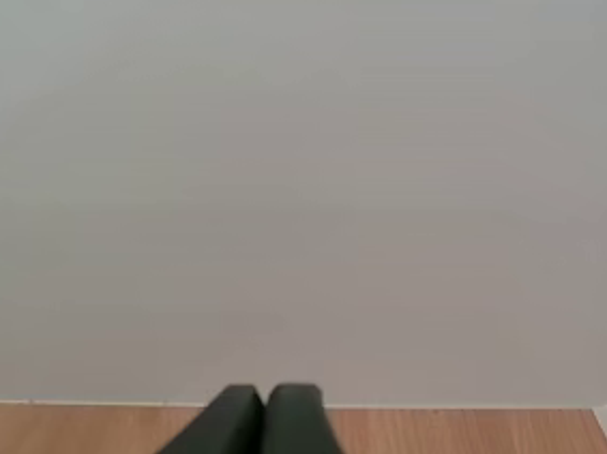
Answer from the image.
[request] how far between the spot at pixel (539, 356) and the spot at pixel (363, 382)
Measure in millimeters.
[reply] Somewhere around 107 millimeters.
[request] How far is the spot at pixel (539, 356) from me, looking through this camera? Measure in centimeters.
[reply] That's 49.6 centimeters.
